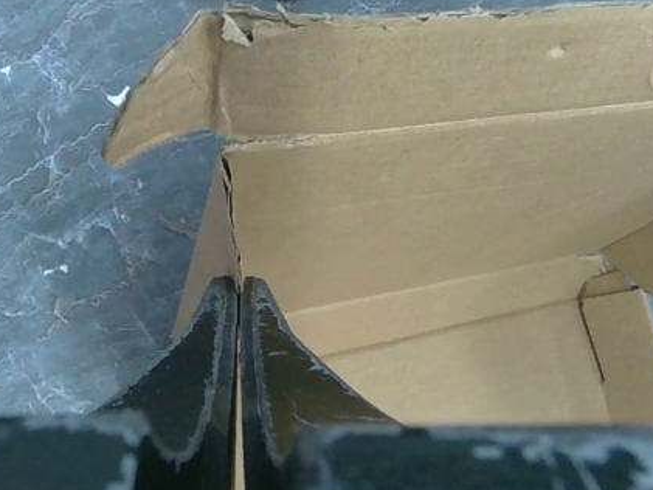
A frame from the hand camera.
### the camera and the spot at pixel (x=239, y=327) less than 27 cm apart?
Yes

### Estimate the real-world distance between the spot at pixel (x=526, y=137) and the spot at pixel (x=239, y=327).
0.091 m

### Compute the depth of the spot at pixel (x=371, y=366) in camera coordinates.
0.283 m

